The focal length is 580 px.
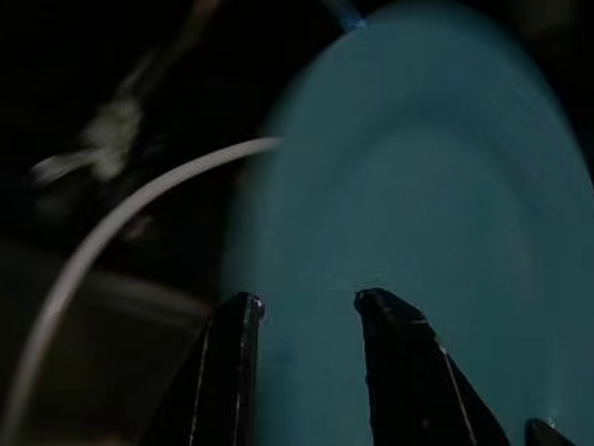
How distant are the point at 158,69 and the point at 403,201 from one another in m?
0.319

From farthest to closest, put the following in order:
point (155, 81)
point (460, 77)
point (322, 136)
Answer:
point (155, 81) > point (460, 77) > point (322, 136)

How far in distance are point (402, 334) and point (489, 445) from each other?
21 millimetres

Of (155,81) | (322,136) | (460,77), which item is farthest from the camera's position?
(155,81)

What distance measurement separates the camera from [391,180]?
189 mm

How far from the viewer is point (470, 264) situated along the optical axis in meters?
0.204

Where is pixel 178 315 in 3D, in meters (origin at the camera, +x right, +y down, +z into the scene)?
(-0.120, 0.093, 0.581)

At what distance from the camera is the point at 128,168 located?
1.579ft

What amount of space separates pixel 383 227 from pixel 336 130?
0.117 ft

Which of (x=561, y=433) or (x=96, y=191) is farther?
(x=96, y=191)

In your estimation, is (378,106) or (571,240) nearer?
(378,106)

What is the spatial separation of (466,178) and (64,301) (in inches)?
9.30

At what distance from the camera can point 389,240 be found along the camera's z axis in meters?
0.183

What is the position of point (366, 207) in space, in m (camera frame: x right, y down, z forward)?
(0.021, -0.005, 0.180)

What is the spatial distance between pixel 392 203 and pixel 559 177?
0.098 metres

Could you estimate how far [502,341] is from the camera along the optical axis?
0.674 ft

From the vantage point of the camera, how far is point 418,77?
199 mm

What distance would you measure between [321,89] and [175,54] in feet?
1.042

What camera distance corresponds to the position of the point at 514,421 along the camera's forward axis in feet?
0.745

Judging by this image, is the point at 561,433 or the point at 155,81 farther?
the point at 155,81

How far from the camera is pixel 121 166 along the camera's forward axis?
0.472 metres

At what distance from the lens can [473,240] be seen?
0.691 feet

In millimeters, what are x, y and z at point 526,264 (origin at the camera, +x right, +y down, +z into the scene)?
(89, 16, 229)
